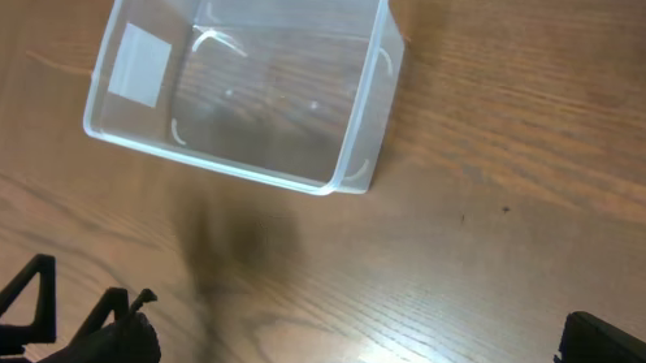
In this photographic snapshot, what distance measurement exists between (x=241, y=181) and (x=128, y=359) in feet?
1.356

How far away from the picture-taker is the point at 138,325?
92 millimetres

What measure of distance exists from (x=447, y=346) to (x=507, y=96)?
23.3 centimetres

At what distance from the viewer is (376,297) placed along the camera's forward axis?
15.89 inches

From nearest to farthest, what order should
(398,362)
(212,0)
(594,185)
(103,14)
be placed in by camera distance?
(594,185) → (398,362) → (212,0) → (103,14)

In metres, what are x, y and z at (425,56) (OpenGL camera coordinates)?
(0.103, 0.124, -0.416)

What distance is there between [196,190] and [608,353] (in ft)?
1.624

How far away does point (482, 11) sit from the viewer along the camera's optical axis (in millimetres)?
396

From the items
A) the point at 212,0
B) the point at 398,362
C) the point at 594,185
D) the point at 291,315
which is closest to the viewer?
the point at 594,185

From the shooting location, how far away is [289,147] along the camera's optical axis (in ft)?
1.552

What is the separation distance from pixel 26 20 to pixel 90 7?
6.14 inches

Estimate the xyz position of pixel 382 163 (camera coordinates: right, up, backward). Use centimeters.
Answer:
(6.1, 1.8, -42.1)

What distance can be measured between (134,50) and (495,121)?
1.301 feet

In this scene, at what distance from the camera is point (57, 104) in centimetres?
67.1

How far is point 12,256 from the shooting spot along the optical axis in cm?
66.8

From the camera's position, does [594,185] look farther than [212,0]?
No

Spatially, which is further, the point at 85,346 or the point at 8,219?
the point at 8,219

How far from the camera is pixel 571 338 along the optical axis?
0.086 metres

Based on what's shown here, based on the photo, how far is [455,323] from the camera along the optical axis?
1.205 ft

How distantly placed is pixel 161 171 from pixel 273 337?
25.8cm

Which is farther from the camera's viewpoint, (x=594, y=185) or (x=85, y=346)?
(x=594, y=185)

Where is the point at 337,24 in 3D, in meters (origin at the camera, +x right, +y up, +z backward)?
(0.016, 0.163, -0.443)

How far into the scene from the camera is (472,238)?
371 millimetres
